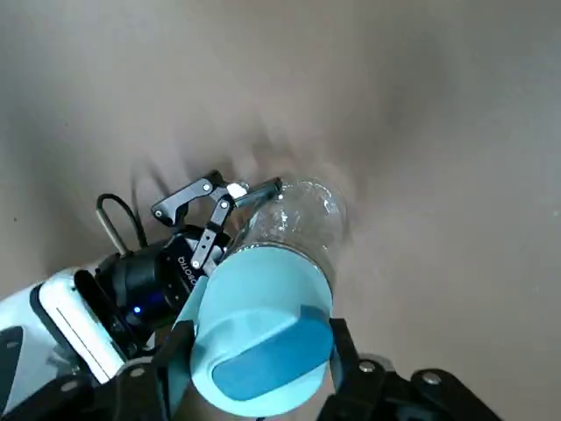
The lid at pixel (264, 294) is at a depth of 5.5 inches.
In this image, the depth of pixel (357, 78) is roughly 11.4 inches.
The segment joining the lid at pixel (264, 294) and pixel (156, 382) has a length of 2.0 inches.
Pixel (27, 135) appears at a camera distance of 14.4 inches.
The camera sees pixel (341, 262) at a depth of 13.2 inches.
